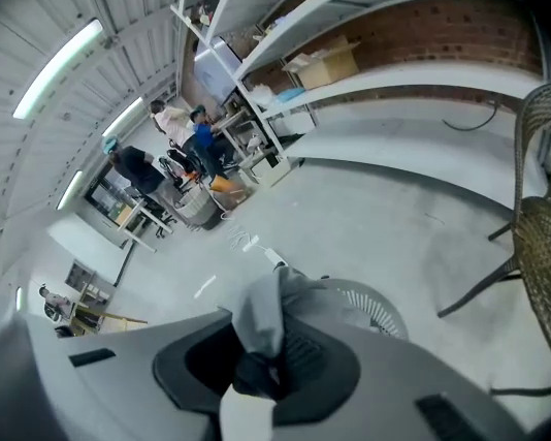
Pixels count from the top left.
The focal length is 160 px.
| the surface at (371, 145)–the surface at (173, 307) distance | 200cm. |
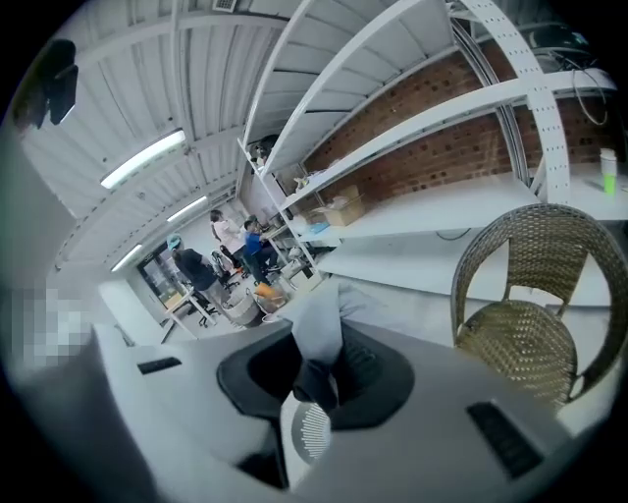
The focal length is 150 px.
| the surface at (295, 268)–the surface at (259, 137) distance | 182cm. |
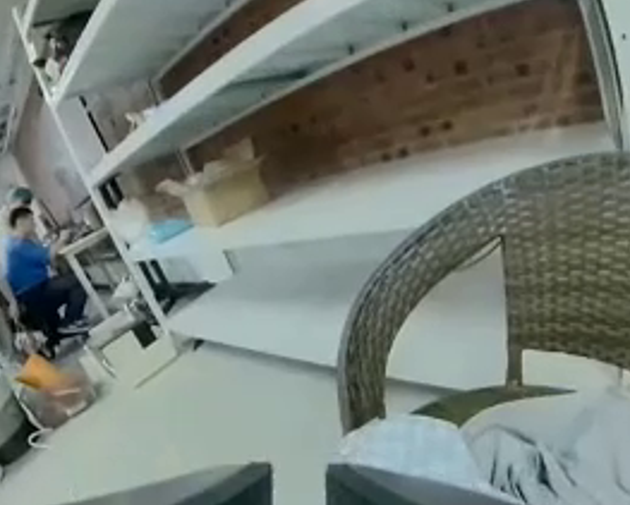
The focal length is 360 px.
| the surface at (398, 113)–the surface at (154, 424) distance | 157cm. |
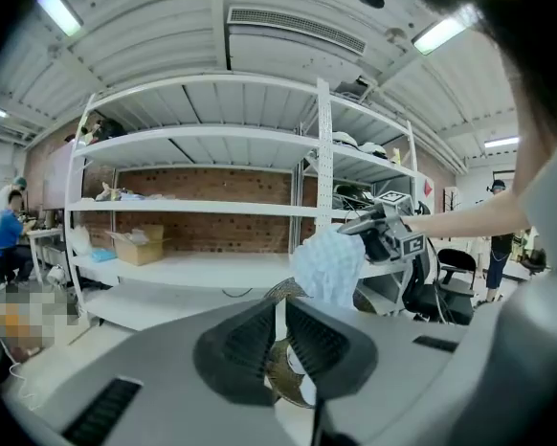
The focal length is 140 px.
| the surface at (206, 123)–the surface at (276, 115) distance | 71cm. |
